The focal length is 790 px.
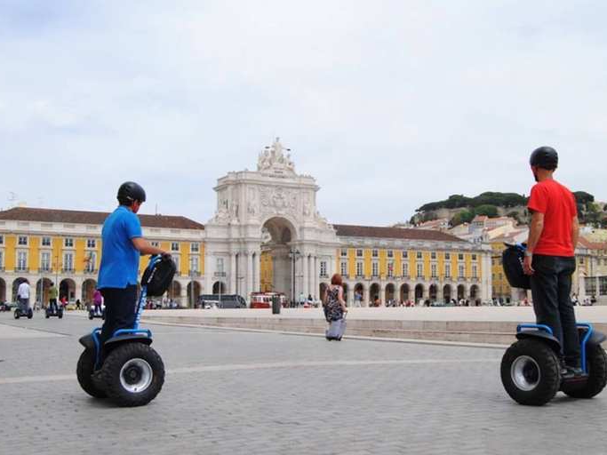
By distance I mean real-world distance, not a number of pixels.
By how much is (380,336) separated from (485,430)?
13.2 metres

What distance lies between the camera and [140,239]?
6.52 meters

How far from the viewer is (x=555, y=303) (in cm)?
628

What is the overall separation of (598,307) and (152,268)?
102 ft

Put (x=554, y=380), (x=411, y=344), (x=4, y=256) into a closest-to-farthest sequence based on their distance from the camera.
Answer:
(x=554, y=380) < (x=411, y=344) < (x=4, y=256)

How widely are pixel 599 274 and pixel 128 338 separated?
37.5 meters

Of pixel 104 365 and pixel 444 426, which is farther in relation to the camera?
pixel 104 365

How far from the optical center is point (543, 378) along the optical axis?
6018 mm

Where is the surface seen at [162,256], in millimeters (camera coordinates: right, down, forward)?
(-1176, 241, 6605)

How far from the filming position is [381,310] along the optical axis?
144 ft

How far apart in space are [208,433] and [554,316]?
115 inches

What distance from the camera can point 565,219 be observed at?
6457 mm

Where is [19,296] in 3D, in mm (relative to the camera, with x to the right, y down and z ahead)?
(-12308, 2982, 34453)

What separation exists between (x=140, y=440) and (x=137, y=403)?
143cm

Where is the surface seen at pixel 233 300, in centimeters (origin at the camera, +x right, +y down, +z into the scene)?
(-614, 642, 6931)

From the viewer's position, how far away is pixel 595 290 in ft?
129

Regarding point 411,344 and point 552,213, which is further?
point 411,344

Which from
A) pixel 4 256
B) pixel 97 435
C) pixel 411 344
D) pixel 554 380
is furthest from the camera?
pixel 4 256

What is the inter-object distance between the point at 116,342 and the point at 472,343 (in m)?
9.20

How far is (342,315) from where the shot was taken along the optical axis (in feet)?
51.2

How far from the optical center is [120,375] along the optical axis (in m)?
6.22

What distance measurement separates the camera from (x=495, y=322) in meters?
16.6
